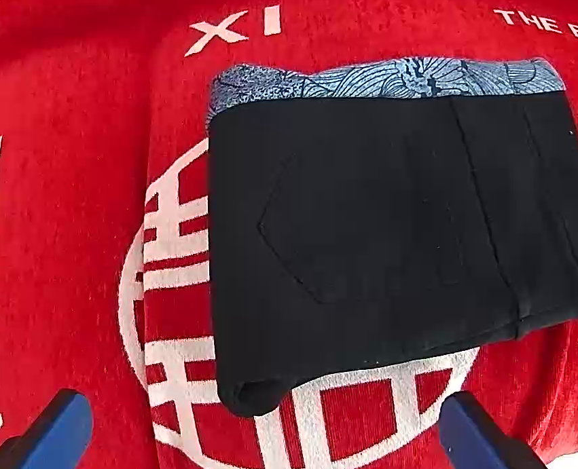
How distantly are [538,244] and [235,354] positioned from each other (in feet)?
0.57

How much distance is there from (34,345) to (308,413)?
20.1cm

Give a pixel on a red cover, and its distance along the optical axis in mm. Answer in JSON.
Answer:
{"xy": [57, 47], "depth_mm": 348}

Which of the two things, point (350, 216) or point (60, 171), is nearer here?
point (350, 216)

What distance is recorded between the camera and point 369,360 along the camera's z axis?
7.77 inches

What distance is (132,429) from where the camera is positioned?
0.25 meters

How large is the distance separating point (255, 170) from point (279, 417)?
5.92 inches

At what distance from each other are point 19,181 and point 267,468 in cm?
29.6

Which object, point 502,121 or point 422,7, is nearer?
point 502,121

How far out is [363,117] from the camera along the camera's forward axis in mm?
230

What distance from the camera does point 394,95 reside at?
0.768 ft

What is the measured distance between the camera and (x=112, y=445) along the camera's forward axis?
0.807 ft

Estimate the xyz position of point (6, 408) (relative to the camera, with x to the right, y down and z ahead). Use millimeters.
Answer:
(-210, 126, 241)

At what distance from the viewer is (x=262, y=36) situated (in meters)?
0.34

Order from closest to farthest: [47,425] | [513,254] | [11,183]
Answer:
[47,425] → [513,254] → [11,183]

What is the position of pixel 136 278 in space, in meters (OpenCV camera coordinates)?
(-0.109, 0.031, 0.286)

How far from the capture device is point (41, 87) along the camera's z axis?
0.33 m

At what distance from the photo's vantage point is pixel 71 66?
1.124 feet
